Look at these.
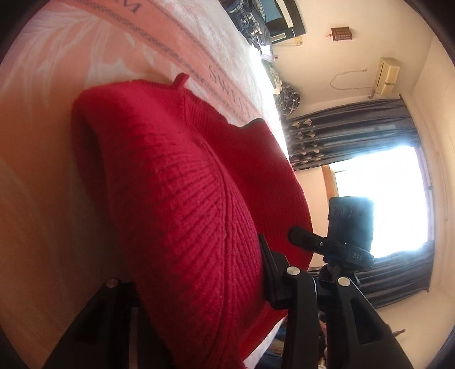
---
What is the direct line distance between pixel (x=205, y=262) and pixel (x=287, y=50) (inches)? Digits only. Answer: 87.3
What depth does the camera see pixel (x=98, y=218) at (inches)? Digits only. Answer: 3.2
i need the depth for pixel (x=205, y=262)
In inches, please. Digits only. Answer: 2.4
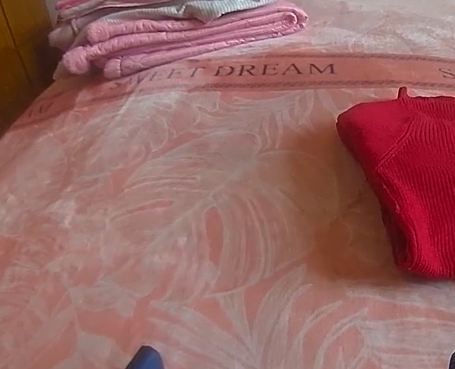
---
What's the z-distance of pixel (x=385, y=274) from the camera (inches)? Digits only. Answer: 11.7
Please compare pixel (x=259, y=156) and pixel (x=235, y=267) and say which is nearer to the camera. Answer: pixel (x=235, y=267)
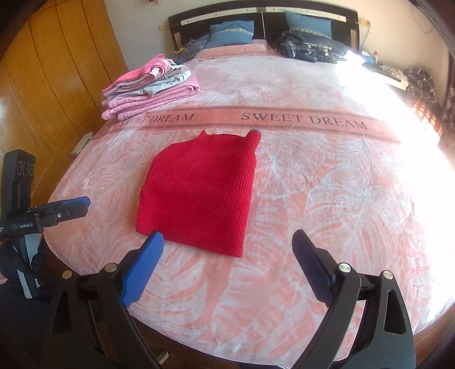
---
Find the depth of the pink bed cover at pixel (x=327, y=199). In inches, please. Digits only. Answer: 11.8
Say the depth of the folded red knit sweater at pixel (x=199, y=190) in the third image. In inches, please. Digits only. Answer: 12.4
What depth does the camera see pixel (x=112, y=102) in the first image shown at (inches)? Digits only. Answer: 2.7
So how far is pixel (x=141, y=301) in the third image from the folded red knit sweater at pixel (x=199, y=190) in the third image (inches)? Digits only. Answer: 9.4
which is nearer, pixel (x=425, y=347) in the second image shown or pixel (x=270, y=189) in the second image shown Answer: pixel (x=425, y=347) in the second image shown
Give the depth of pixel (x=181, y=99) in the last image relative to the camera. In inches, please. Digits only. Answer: 27.0
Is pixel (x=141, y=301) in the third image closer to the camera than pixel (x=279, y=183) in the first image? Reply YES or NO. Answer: NO
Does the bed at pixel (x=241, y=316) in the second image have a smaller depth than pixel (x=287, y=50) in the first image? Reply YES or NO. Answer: YES
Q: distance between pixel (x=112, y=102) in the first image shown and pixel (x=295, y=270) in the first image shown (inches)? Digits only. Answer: 5.1
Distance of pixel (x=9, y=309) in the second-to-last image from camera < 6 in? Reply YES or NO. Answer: NO
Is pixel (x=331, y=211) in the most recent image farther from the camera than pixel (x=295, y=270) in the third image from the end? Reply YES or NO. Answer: YES
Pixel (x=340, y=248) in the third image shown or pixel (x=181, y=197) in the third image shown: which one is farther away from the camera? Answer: pixel (x=181, y=197) in the third image shown
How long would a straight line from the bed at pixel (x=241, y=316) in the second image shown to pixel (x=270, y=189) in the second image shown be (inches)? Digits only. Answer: 5.9
